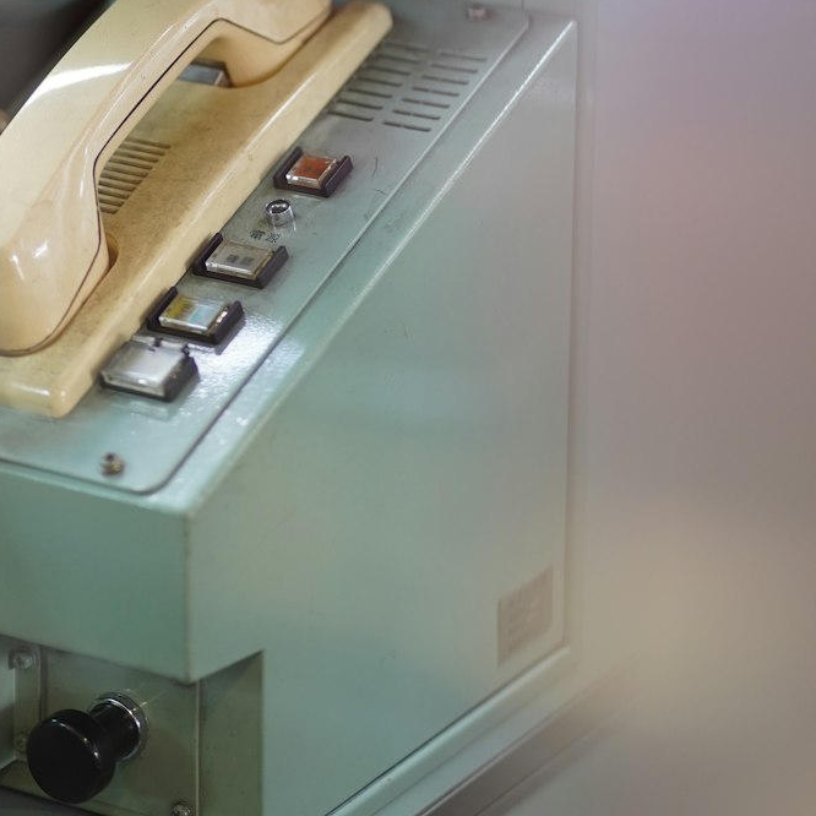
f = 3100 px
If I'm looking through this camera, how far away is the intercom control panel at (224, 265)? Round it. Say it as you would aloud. ninety-eight centimetres
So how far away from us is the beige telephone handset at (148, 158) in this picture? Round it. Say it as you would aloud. one hundred three centimetres
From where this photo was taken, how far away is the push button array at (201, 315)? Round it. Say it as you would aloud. ninety-six centimetres
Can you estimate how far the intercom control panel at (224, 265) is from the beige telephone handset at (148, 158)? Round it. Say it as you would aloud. six centimetres
